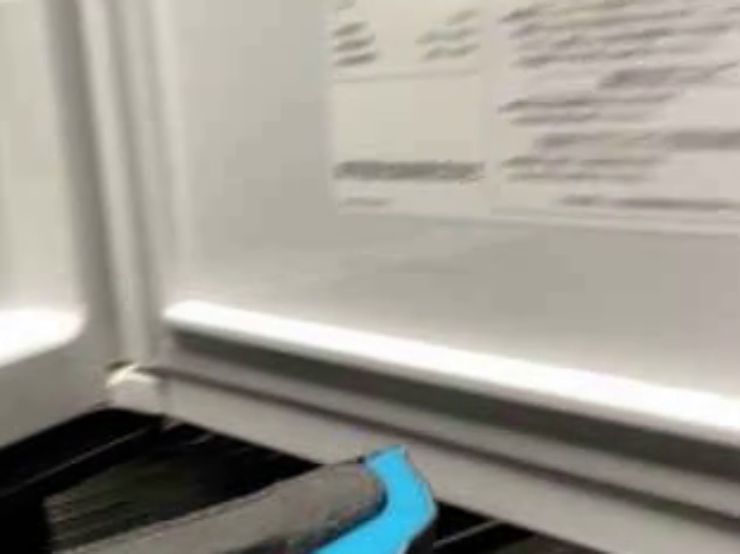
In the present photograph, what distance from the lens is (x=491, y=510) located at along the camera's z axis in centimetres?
29.0

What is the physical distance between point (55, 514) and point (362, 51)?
211mm

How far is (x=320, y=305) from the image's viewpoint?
327 mm

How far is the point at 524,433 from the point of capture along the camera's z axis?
27.5cm

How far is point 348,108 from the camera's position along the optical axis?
298mm

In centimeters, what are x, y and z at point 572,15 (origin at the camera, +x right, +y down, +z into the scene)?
(4.3, -5.6, 24.1)

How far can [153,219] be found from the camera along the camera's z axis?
381 mm

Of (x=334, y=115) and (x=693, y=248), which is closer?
(x=693, y=248)

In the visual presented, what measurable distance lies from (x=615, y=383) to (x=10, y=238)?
0.263 meters

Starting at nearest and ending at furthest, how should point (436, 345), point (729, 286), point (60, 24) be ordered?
point (729, 286), point (436, 345), point (60, 24)

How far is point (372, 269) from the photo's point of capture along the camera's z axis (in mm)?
306

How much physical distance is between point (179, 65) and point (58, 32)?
0.065m

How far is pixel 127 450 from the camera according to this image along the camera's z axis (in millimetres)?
414

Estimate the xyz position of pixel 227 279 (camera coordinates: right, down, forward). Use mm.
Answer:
(-48, 1, 359)

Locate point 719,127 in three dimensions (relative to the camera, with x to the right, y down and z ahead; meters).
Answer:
(0.068, -0.029, 0.224)

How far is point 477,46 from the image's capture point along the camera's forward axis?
0.261m

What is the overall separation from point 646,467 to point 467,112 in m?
0.094

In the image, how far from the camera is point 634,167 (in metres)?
0.239

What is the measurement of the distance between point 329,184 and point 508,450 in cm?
9.1

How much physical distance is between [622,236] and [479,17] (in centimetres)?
6.1

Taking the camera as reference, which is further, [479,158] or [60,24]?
[60,24]

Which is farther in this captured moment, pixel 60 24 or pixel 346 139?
pixel 60 24

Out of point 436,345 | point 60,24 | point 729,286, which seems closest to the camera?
point 729,286
